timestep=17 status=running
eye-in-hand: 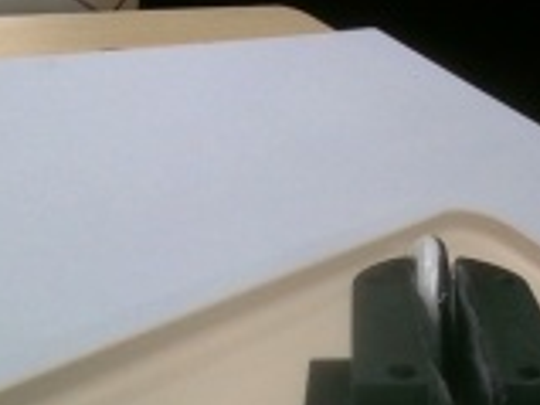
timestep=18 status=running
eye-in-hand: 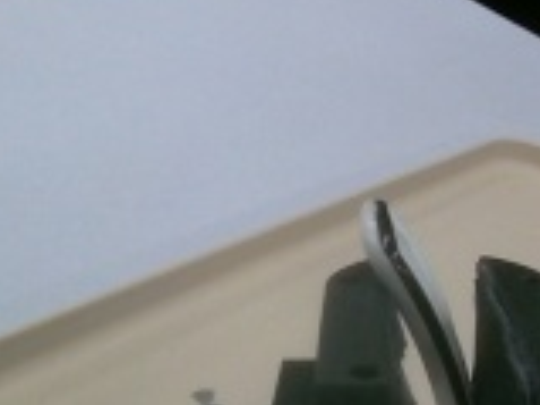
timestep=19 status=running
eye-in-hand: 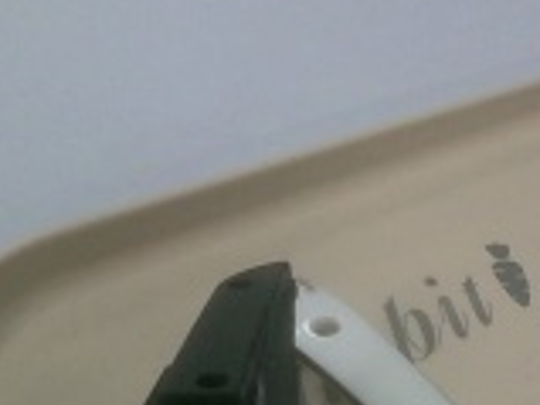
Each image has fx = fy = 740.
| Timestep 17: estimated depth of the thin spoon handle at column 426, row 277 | 0.108 metres |
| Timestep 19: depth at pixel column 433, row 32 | 0.257 metres |
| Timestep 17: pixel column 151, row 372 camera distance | 0.265 metres |
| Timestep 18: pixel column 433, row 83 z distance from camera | 0.445 metres |
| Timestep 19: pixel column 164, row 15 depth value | 0.238 metres |
